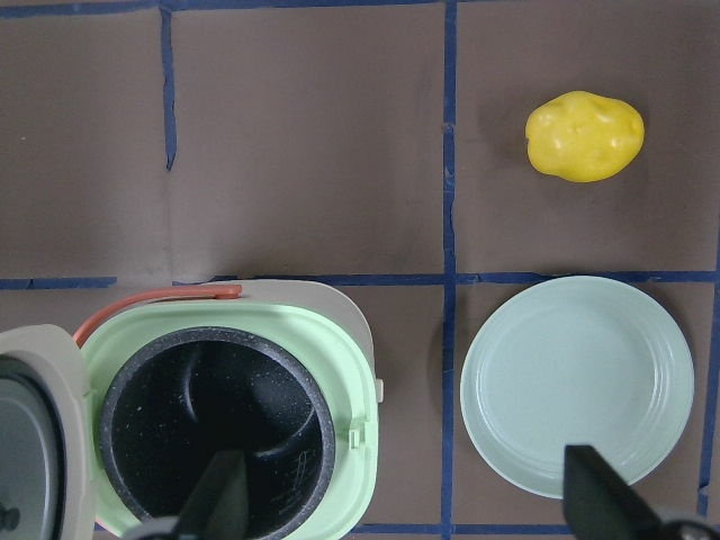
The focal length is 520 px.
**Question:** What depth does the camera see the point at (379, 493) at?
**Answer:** Approximately 491 mm

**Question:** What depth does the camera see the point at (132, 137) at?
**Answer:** Approximately 460 mm

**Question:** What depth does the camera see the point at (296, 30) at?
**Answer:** Approximately 445 mm

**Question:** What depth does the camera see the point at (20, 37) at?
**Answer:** Approximately 454 mm

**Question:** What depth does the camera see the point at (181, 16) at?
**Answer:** Approximately 447 mm

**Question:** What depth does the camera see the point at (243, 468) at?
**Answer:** Approximately 144 mm

